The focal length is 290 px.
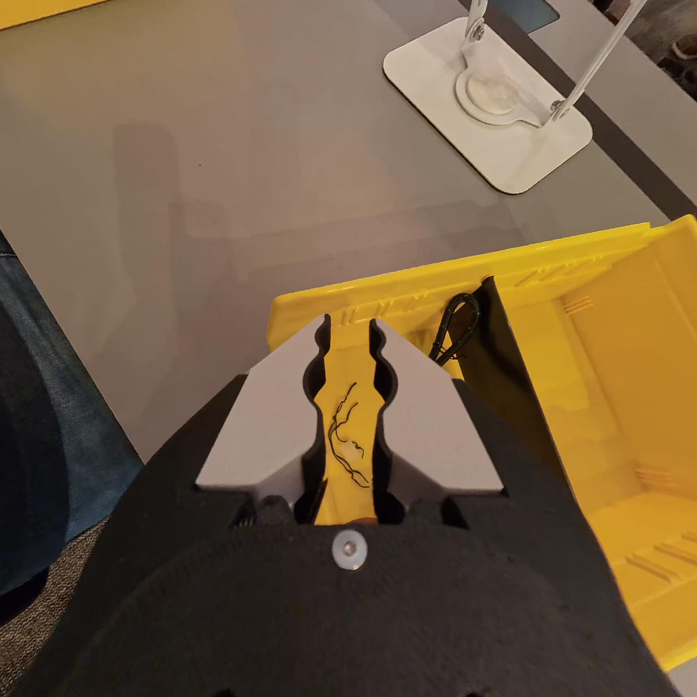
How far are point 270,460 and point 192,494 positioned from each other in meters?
0.017

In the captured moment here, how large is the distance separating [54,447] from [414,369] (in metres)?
0.322

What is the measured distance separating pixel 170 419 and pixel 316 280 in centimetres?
16.5

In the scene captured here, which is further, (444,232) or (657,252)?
(444,232)

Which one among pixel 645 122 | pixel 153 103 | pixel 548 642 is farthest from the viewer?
pixel 645 122

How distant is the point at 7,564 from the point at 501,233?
1.782 feet

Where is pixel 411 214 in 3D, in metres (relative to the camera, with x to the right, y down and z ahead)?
(0.064, -0.136, 0.297)

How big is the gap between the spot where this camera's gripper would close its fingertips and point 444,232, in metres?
0.202

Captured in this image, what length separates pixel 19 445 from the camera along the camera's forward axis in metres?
0.235

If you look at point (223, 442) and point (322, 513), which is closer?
point (223, 442)

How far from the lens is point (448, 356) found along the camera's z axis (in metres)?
0.225

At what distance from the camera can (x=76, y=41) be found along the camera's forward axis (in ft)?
0.980

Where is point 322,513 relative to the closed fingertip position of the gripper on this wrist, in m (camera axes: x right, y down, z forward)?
(-0.019, 0.138, 0.066)

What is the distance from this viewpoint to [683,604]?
6.53 inches

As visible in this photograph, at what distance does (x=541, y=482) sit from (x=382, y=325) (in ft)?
0.249

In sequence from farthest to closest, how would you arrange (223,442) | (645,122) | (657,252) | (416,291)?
1. (645,122)
2. (657,252)
3. (416,291)
4. (223,442)

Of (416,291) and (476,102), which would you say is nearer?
(416,291)

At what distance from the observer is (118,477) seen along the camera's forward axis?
0.275m

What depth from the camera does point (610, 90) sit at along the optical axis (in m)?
0.373

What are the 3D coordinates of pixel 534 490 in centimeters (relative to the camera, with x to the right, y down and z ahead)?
(4.0, 3.1, 6.3)

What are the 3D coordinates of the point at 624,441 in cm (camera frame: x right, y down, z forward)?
(24.6, 8.3, 26.1)

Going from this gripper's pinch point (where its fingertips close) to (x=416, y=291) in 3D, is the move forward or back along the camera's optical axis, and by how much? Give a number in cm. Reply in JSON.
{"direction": "forward", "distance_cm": 2.9}

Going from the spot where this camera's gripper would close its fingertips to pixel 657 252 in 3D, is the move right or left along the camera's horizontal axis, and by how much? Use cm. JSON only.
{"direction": "right", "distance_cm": 22.3}

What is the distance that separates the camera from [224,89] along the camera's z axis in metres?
0.307

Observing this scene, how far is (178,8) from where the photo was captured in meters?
0.324

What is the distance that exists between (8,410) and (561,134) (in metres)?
0.609

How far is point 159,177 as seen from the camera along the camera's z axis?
0.275 metres
